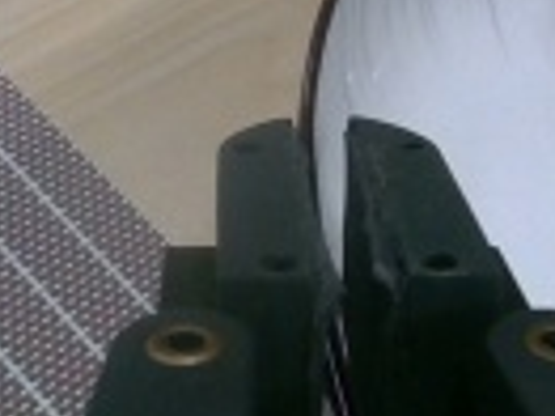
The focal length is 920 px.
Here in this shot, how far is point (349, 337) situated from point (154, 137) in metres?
0.107

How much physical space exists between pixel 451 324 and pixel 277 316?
0.014 meters

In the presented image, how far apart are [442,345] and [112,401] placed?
0.094 ft

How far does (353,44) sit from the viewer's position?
0.162m

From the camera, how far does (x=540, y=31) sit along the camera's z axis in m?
0.185

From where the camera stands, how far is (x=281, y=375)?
0.080 meters

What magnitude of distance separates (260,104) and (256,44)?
0.017m

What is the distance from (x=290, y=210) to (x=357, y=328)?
0.042 ft

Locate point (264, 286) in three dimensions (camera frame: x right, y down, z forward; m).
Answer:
(-0.001, 0.007, 0.079)

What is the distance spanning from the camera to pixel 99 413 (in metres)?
0.064

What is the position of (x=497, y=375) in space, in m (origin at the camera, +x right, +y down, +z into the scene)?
(0.016, 0.012, 0.070)

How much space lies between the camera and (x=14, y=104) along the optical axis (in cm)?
18.2

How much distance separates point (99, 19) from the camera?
0.201 meters

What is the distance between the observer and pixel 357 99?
0.544ft

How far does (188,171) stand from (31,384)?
5.4 cm

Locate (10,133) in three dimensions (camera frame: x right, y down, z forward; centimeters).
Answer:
(-5.3, -1.5, 17.8)

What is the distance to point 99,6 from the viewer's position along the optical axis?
0.665 ft

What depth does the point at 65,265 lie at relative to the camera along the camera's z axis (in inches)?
6.61
